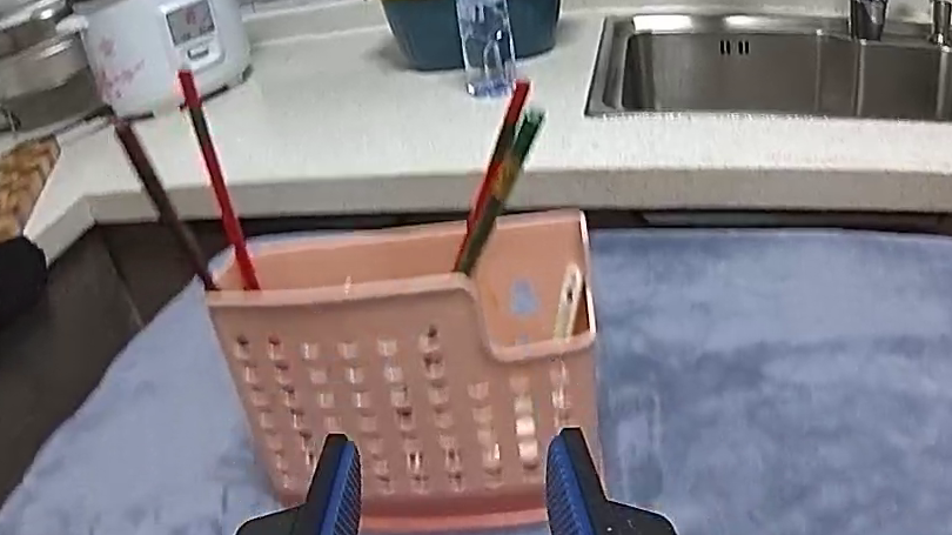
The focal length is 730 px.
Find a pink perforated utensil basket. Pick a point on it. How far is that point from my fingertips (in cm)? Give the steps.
Where the fingertips would meet: pixel (458, 478), depth ≈ 12.9 cm
Pink perforated utensil basket: pixel (437, 369), depth ≈ 33.7 cm
Forward = object depth - fingertip depth = 33.7 - 12.9 = 20.8 cm
Right of the fingertips ≈ -0.8 cm
Down from the fingertips ≈ 0.6 cm
Straight-line distance = sqrt(forward^2 + right^2 + down^2) = sqrt(20.8^2 + (-0.8)^2 + 0.6^2) = 20.8 cm
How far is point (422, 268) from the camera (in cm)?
38.2
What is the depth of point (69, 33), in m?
0.984
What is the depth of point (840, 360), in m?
0.423
